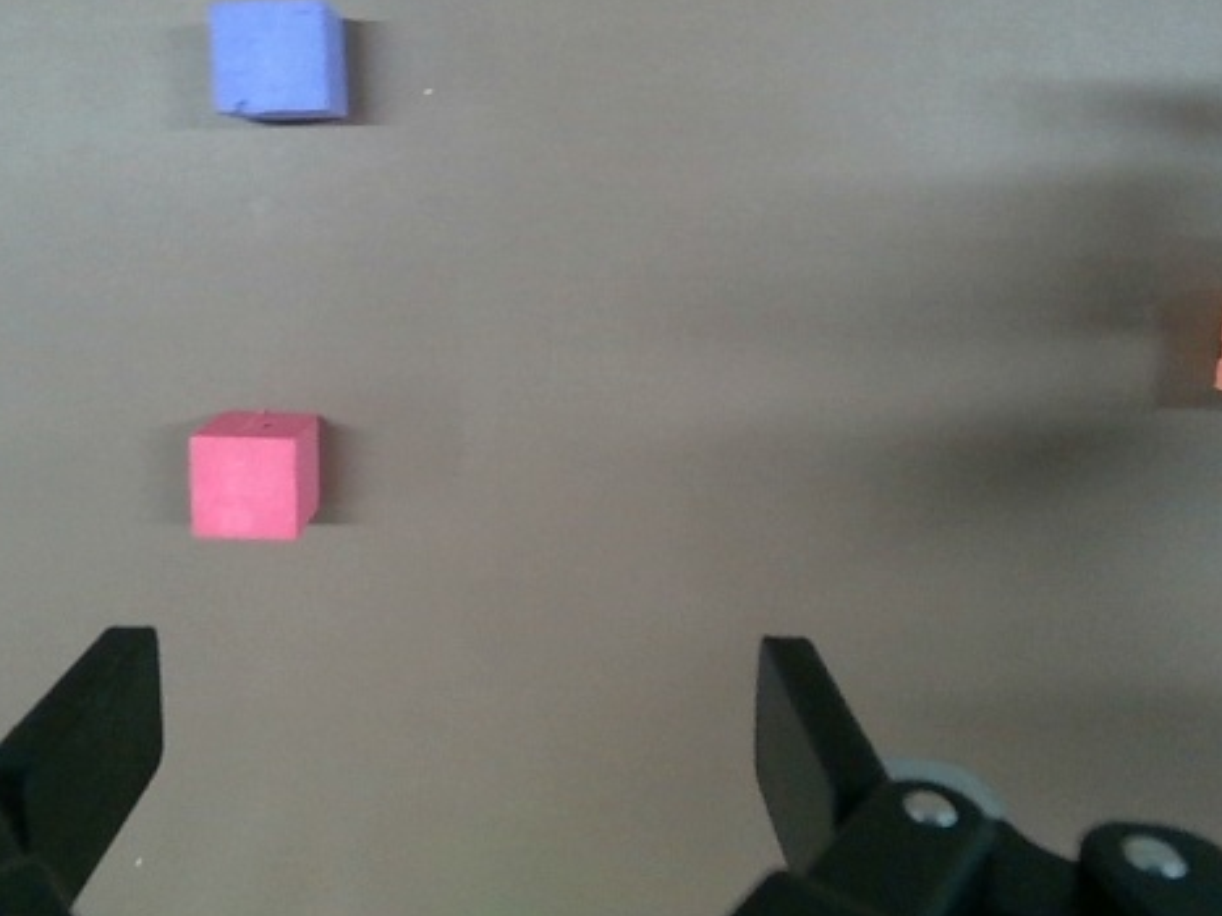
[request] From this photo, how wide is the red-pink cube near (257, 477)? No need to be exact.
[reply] ~8 cm.
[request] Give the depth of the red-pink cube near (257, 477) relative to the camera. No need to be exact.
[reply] ~57 cm.
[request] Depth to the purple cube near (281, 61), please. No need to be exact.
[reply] ~54 cm.
